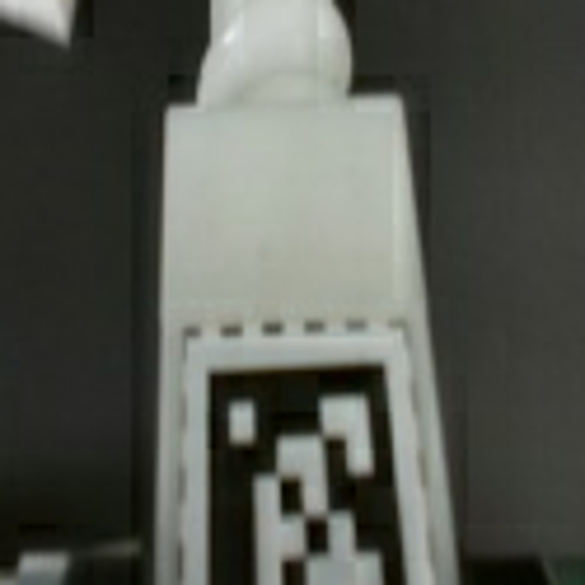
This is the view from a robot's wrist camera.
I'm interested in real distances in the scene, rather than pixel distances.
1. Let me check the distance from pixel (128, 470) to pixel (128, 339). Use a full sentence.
The vector from pixel (128, 470) to pixel (128, 339) has a length of 2.1 centimeters.
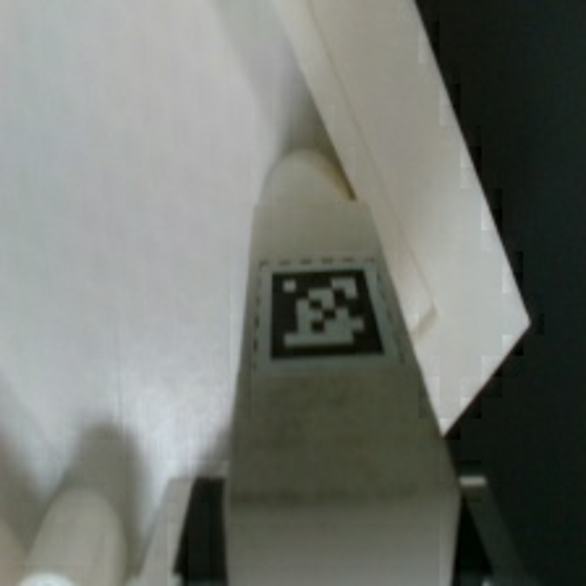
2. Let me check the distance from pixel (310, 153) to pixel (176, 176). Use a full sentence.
The vector from pixel (310, 153) to pixel (176, 176) has a length of 4.4 centimeters.
